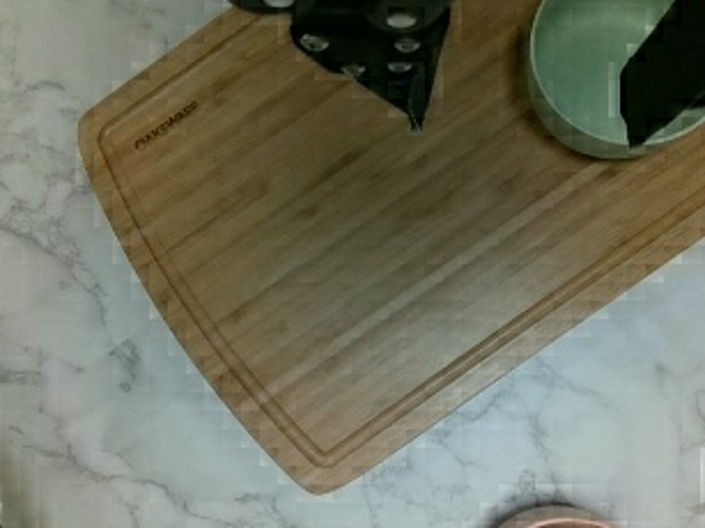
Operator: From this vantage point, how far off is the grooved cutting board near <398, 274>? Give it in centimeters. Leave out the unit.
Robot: 44.3
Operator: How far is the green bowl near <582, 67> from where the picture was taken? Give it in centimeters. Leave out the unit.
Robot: 43.2
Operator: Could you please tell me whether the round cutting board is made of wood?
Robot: The board does look wooden, but it isn't round; it has long straight sides and a gently curved end.
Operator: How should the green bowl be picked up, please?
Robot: Gently by the rim, keeping it level.
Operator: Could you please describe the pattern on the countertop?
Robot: The pale countertop has a marble-like pattern with grey veins.
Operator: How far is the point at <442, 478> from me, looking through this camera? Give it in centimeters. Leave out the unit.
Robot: 44.3
